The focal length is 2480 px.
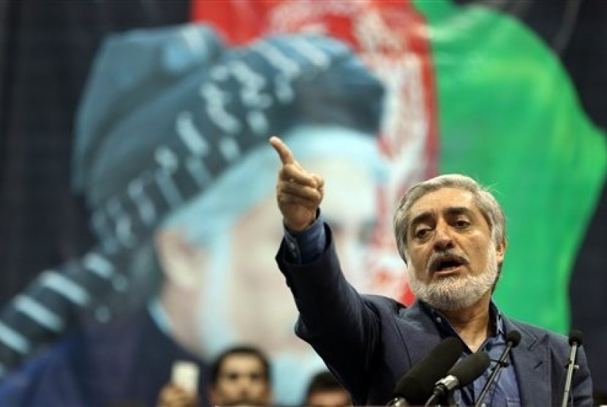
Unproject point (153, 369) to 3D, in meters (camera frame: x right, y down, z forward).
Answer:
(-0.64, 0.71, 10.65)

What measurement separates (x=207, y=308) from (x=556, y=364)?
550cm

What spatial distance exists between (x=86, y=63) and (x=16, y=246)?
0.87m

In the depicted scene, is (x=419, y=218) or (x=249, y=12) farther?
(x=249, y=12)

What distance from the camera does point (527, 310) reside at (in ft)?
34.2

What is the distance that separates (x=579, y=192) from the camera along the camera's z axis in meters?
10.5

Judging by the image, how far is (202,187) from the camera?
10.8 meters

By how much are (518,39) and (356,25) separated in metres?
0.70

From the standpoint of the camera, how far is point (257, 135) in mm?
10742

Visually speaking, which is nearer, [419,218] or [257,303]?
[419,218]

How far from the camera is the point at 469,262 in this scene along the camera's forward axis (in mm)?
5211

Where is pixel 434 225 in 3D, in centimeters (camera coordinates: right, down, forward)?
(28, 5, 529)

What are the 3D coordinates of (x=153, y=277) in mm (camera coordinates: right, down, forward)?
(-645, 317, 10672)

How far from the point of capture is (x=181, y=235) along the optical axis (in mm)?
10711

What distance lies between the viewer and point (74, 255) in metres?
10.8

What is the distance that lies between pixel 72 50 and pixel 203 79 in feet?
2.06

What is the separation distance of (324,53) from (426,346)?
19.0 ft

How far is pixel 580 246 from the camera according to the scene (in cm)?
1055

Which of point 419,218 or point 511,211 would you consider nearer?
point 419,218

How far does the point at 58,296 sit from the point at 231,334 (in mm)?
783

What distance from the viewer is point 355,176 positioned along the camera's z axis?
10.6 m
